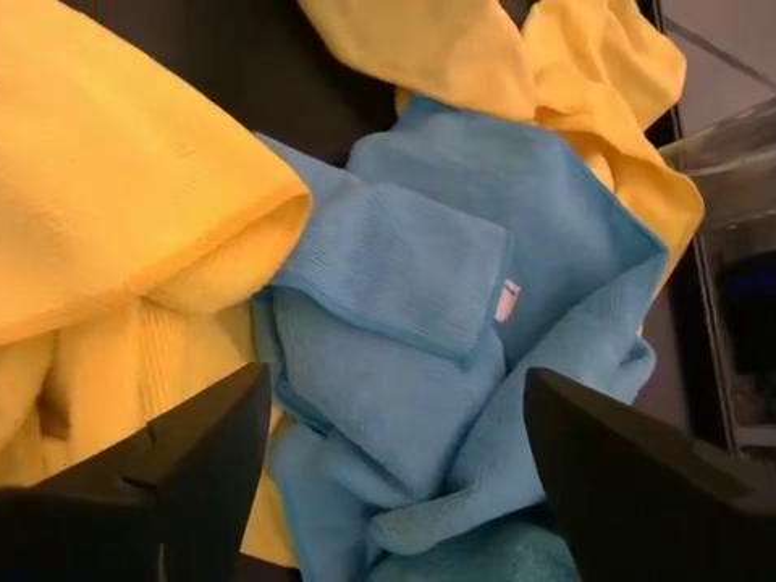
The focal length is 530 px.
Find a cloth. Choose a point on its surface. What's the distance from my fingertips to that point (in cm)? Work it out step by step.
Where the fingertips would meet: at (405, 384), depth ≈ 10.9 cm
Cloth: at (471, 272), depth ≈ 23.9 cm
Forward = object depth − fingertip depth = 23.9 − 10.9 = 13.0 cm
Right of the fingertips ≈ 4.3 cm
Down from the fingertips ≈ -2.9 cm
Distance = √(forward² + right² + down²) = √(13.0² + 4.3² + (-2.9)²) = 14.0 cm
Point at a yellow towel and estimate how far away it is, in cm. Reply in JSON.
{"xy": [68, 215], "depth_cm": 13.5}
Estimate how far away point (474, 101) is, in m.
0.326
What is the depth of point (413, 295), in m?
0.231
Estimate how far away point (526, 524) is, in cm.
22.6
